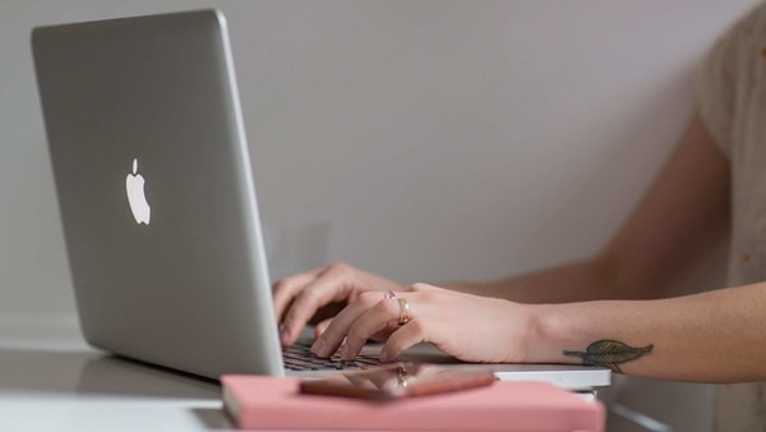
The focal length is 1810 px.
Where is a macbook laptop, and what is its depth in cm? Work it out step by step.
Location: (170, 200)
Opposite edges: (52, 26), (313, 368)
Span in pixels = √((313 − 52)² + (368 − 26)²) = 430 px
Real span ≈ 33.0 cm
Depth = focal length × real span / span in pixels = 1810 × 33.0 / 430 = 138.9 cm
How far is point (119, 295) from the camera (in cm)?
151.7
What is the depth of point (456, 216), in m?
1.936
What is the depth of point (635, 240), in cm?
191.5
